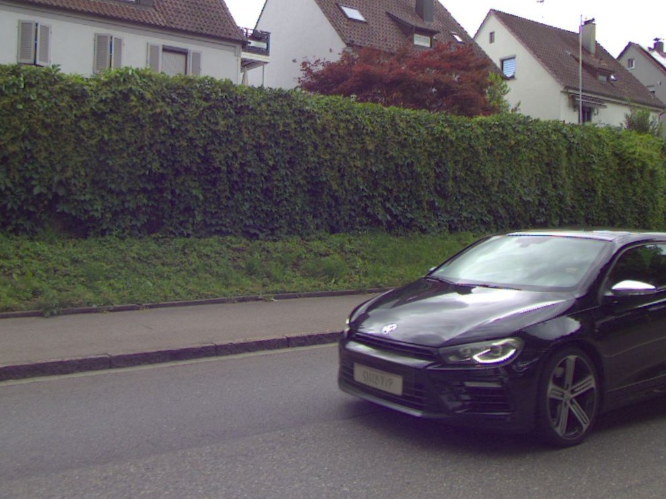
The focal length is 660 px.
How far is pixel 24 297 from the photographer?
8.49 meters

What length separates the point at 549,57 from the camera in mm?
39212

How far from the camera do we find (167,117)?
38.4 ft

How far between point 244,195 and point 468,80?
435 inches

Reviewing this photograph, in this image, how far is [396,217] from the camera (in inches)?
606

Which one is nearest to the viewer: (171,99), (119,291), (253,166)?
(119,291)

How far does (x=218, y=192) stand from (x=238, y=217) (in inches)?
24.3

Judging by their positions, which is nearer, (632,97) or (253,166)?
(253,166)

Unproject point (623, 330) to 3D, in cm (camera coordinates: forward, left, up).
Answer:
(519, -207, -55)

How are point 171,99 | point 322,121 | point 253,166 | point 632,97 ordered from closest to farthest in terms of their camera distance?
point 171,99
point 253,166
point 322,121
point 632,97

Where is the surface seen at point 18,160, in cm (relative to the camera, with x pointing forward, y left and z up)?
(1020, 514, 137)

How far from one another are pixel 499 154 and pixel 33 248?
1185 cm

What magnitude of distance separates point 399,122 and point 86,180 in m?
7.28

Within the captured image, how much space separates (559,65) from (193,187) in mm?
32035

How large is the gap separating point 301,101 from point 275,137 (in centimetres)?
95

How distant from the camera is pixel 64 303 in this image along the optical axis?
8.56 m

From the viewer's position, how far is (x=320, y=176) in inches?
544

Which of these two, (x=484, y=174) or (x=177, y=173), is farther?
(x=484, y=174)

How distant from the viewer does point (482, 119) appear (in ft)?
55.8

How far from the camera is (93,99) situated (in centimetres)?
1085

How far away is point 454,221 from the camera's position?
1623 cm

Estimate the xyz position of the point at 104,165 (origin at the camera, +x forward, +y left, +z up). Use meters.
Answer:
(11.14, 4.01, 1.40)

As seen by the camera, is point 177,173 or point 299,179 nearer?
point 177,173
